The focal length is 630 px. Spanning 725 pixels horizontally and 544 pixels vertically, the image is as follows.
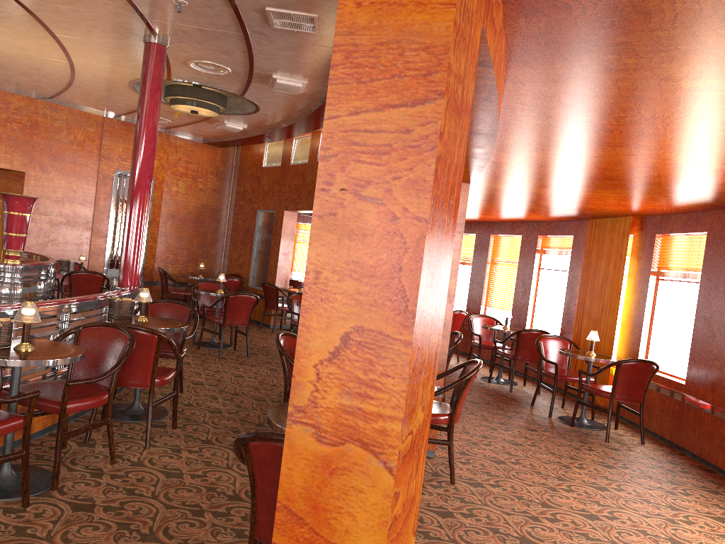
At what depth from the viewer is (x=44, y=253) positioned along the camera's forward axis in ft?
31.8

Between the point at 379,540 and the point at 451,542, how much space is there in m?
2.13

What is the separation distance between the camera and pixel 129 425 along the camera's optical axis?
14.9 ft

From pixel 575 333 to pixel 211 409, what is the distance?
4.78 meters

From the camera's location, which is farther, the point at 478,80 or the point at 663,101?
the point at 663,101

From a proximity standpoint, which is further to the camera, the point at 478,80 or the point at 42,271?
the point at 42,271

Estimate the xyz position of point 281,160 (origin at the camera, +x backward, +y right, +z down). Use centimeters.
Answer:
(-1117, -144, -214)

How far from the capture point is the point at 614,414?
7.03 meters

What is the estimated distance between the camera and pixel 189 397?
5554mm

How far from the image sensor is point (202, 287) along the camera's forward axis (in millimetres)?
8881

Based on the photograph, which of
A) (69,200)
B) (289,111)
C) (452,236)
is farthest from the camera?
(69,200)

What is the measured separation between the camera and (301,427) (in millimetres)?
1409

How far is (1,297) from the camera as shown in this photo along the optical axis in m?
6.76

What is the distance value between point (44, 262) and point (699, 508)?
285 inches

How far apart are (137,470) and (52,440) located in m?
0.74

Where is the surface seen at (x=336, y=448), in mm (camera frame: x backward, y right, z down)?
(-1381, -57, 369)

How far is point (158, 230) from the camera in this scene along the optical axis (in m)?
11.2

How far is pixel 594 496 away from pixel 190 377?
391 cm

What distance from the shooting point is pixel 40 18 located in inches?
225

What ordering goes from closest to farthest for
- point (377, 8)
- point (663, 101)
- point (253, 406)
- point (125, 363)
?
point (377, 8) < point (663, 101) < point (125, 363) < point (253, 406)

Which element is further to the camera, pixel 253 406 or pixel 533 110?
pixel 253 406

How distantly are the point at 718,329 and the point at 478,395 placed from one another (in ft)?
8.73

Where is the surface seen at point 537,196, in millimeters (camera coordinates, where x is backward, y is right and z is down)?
(-6354, 1774, -851)
